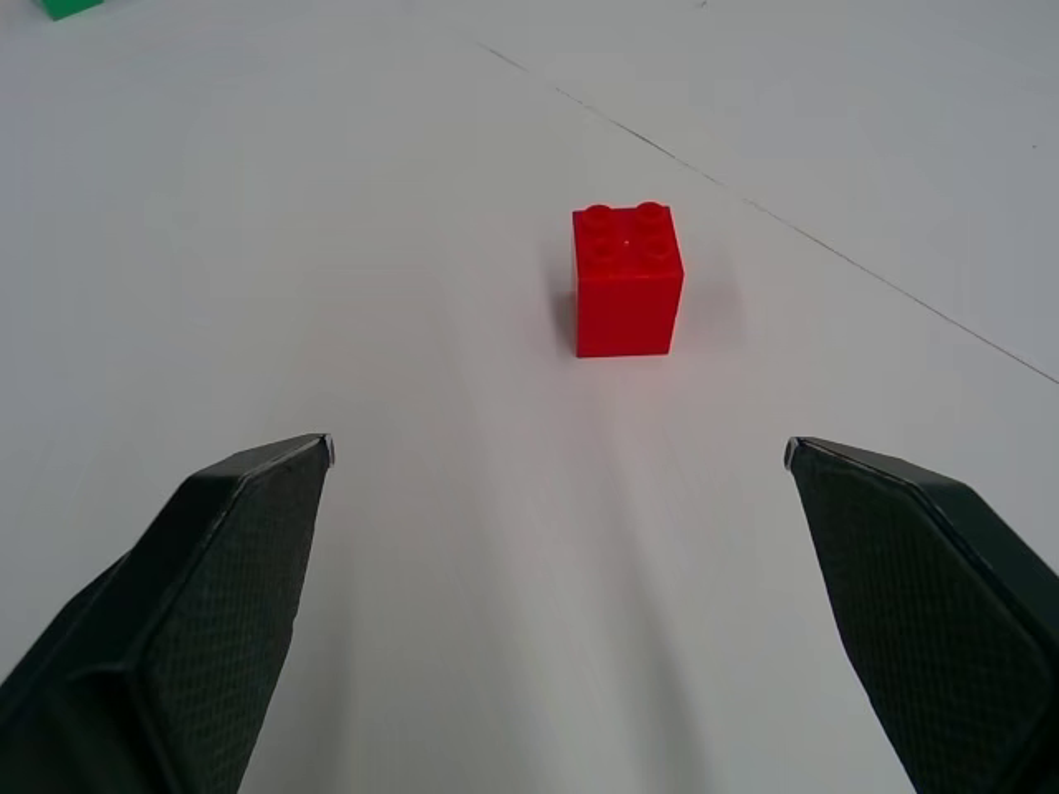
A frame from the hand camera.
the red cube width estimate: 3.1 centimetres.
the red cube measured length: 4.6 centimetres.
